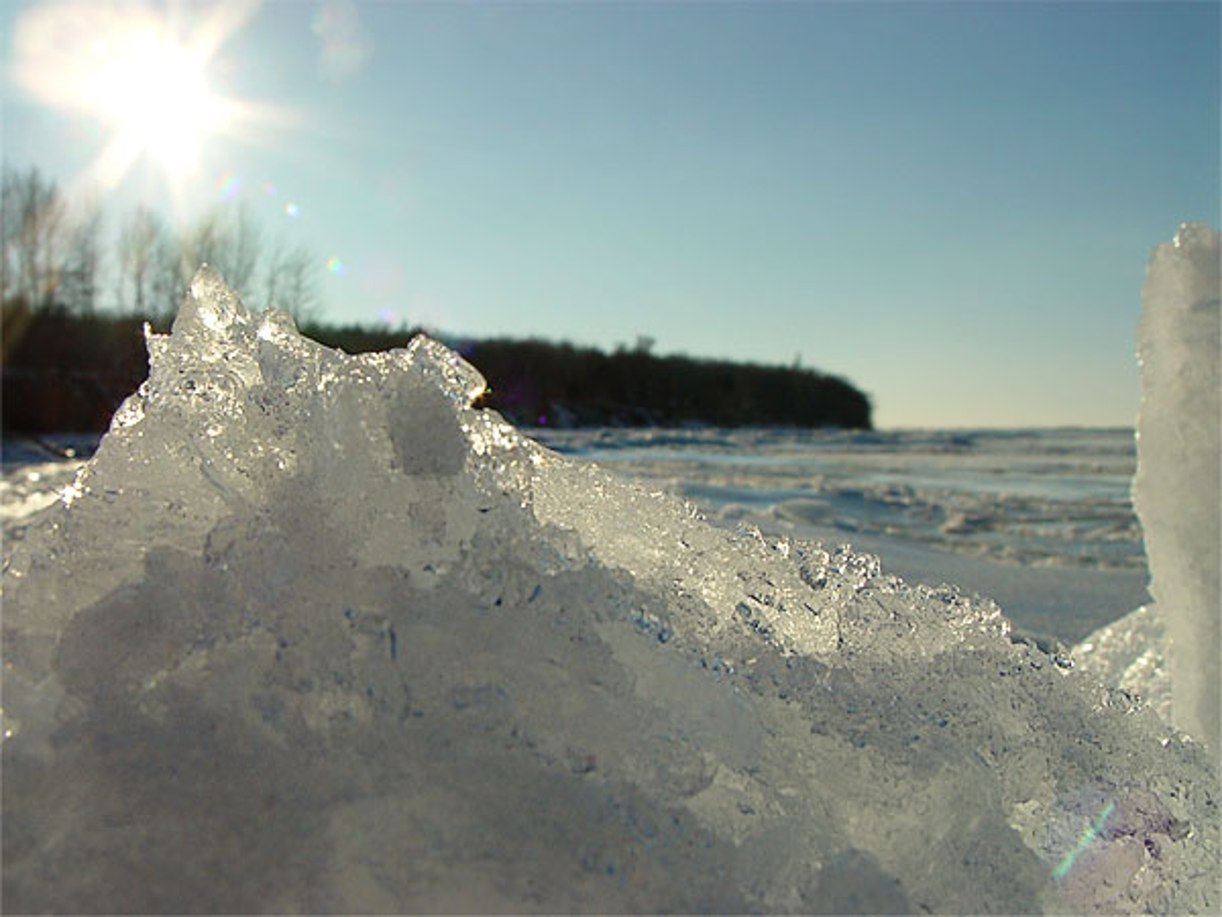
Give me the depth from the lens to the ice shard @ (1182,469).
Approx. 71.4cm.
